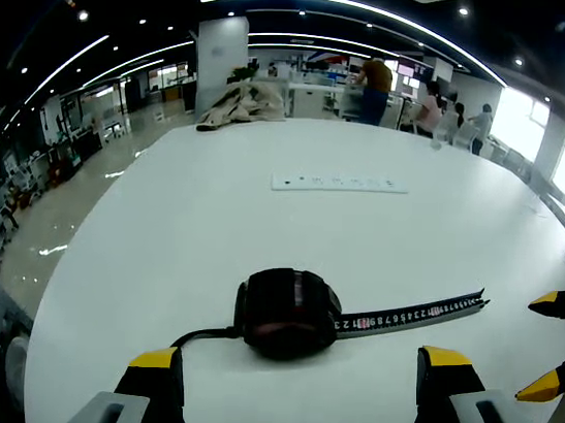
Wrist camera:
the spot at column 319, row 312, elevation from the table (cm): 7.3
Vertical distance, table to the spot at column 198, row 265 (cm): 0.0
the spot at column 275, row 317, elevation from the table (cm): 7.5
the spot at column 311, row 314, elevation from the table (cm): 7.4
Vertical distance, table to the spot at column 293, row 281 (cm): 8.4
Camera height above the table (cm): 21.7
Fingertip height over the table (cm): 9.5
